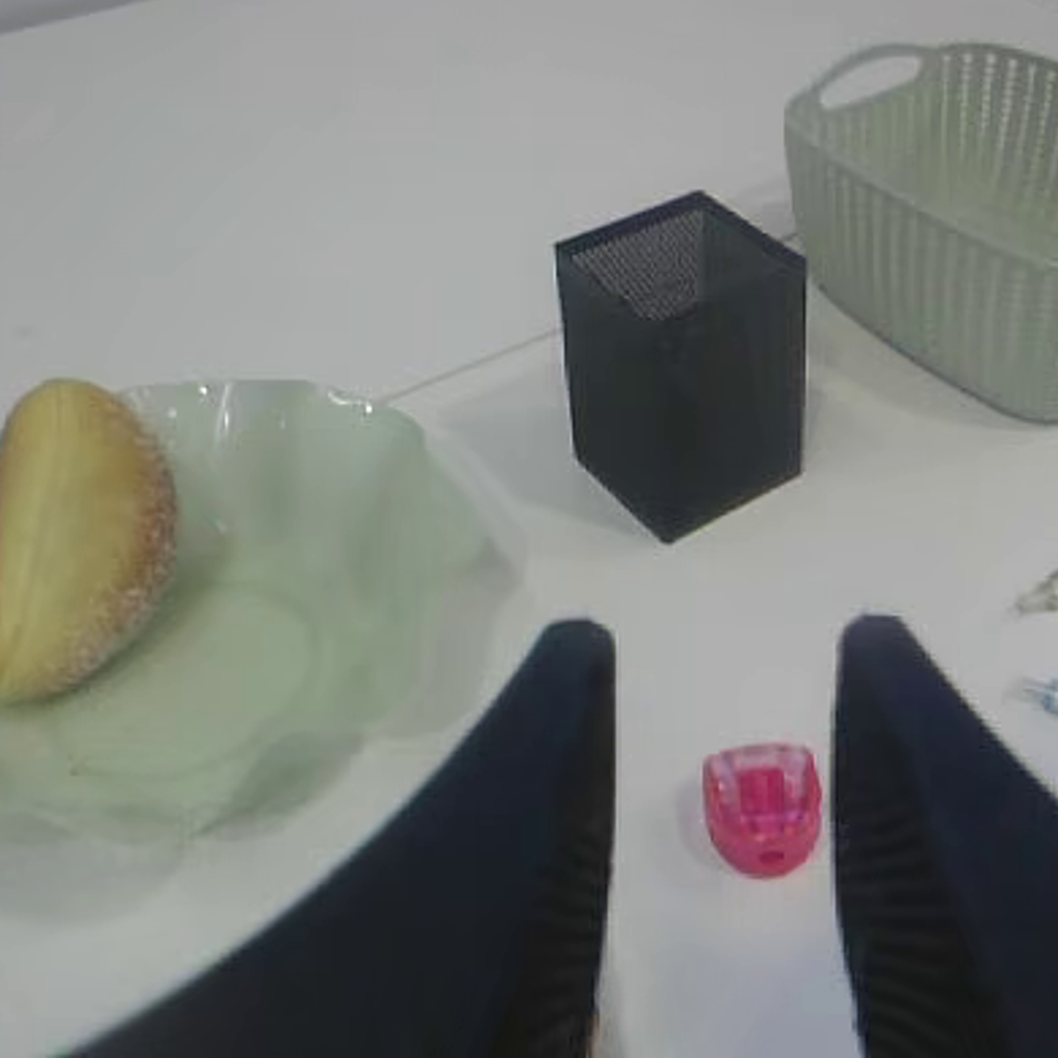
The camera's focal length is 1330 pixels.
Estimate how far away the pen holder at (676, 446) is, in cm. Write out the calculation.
Physical size: about 13.1 cm
Opposite edges: (674, 201), (703, 522)
Size in the image = sqrt((703 - 674)^2 + (522 - 201)^2) = 322 px
Distance = focal length * physical size / size in the image = 1330 * 13.1 / 322 = 54.1 cm
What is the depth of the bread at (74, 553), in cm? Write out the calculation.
Physical size: about 10.8 cm
Opposite edges: (47, 696), (105, 392)
Size in the image = sqrt((105 - 47)^2 + (696 - 392)^2) = 309 px
Distance = focal length * physical size / size in the image = 1330 * 10.8 / 309 = 46.5 cm
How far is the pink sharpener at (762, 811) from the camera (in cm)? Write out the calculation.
Physical size: about 4.0 cm
Opposite edges: (762, 744), (762, 877)
Size in the image = 877 - 744 = 133 px
Distance = focal length * physical size / size in the image = 1330 * 4.0 / 133 = 40.0 cm
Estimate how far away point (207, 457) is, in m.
0.53
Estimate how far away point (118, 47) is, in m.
0.96
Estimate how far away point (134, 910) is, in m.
0.41
